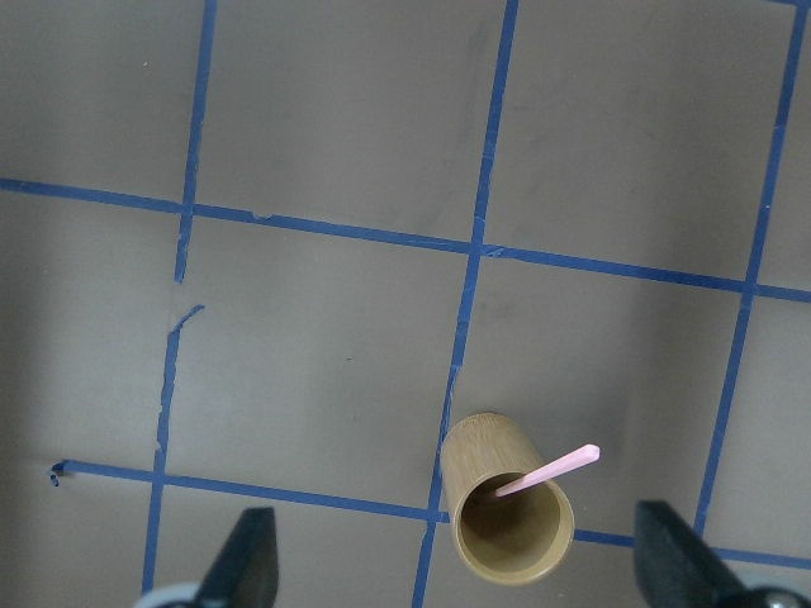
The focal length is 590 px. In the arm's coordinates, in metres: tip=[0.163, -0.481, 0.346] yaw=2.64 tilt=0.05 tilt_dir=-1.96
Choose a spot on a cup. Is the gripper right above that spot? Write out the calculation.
Cup: pixel (511, 538)
Spot straight below the gripper: (425, 352)
Error right in the image ≈ 0.061 m
Error up in the image ≈ -0.133 m
Image right, in the arm's axes = (cos(yaw), sin(yaw)) = (cos(2.64), sin(2.64)) = (-0.877, 0.481)
Image up, in the arm's axes = (-sin(yaw), cos(yaw)) = (-0.481, -0.877)
Move = error right × image right + error up × image up = 0.061 × (-0.877, 0.481) + (-0.133) × (-0.481, -0.877) = (0.010, 0.146) m
New position = tip + move = (0.163, -0.481) + (0.010, 0.146) = (0.173, -0.335) m
Length of the move = √(0.010² + 0.146²) = 0.146 m
Lined up (within 0.02 m)? 0.146 ≥ 0.02, so no
